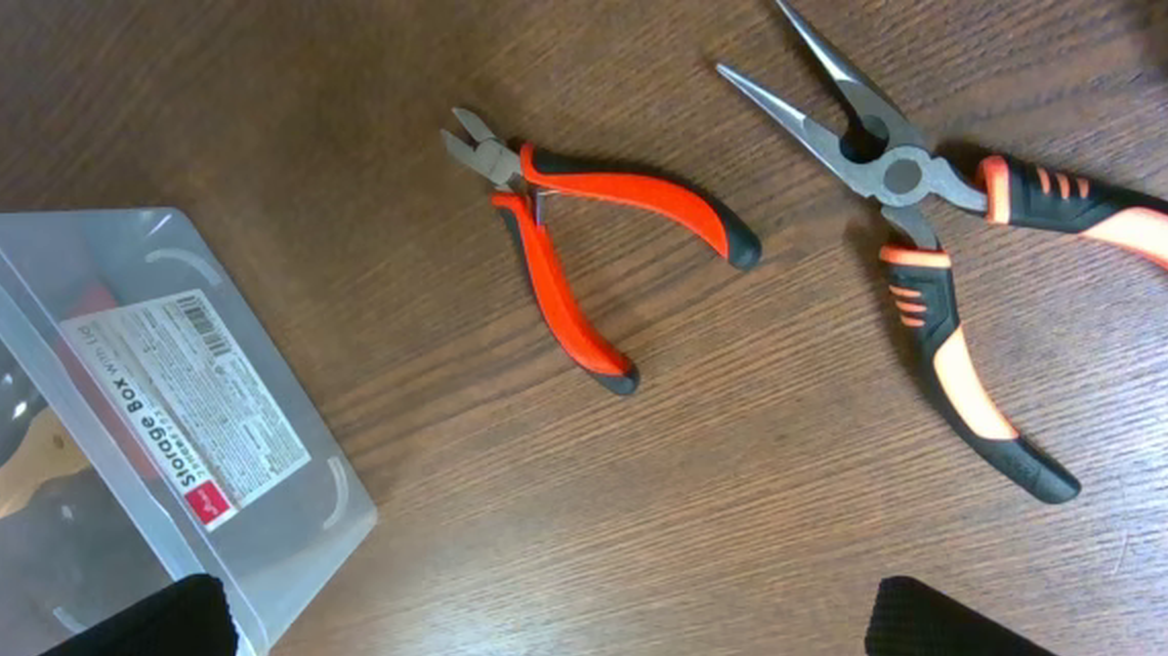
- In an unaltered print of this photo, which half, left or right, should you tell a friend to check for the part of the container located at (123, 462)?
- Left
- If you stood beside the camera facing the same way as the lens, which side is the container located at (123, 462) on, left or right?
- Left
